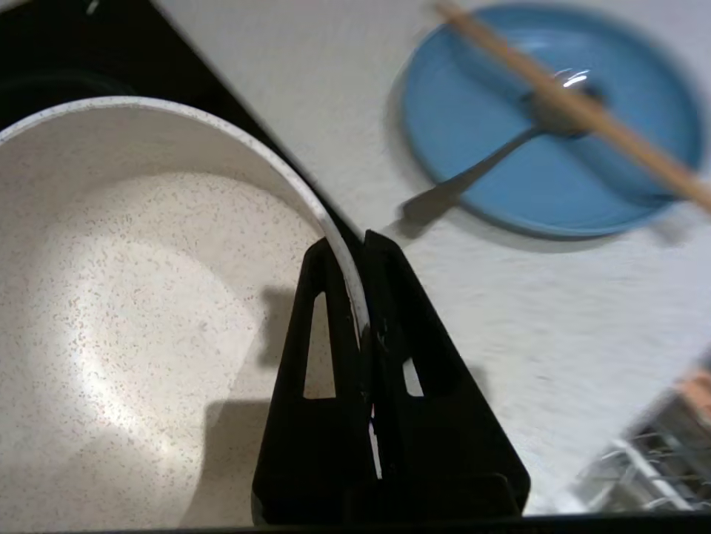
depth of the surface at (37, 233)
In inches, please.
6.3 inches
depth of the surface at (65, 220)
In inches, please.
6.4 inches
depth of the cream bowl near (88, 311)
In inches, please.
6.9 inches
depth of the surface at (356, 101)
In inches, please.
13.6 inches
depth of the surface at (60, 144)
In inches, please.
5.6 inches
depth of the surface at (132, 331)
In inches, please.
7.0 inches
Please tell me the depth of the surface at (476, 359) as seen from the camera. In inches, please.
10.7 inches
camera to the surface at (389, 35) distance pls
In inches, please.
14.4 inches
